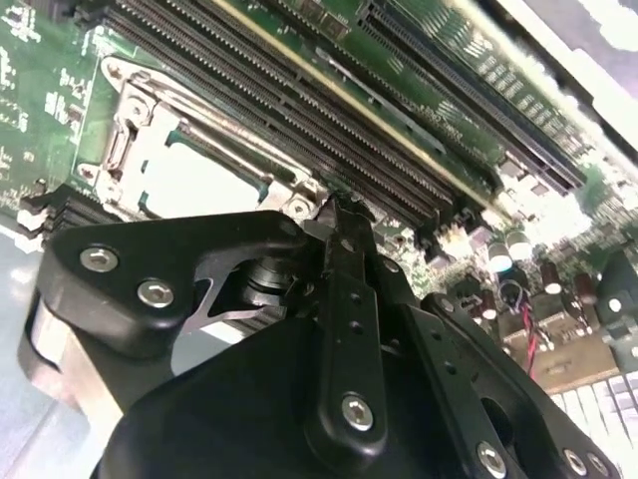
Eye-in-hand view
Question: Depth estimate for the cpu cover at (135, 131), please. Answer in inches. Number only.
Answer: 5.9

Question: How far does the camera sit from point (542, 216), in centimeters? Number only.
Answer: 14.9

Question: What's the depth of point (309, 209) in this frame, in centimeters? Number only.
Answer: 16.0

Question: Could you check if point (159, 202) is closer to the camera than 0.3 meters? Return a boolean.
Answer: true

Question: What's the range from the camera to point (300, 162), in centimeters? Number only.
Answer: 15.0

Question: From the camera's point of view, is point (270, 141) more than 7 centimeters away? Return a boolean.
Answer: true

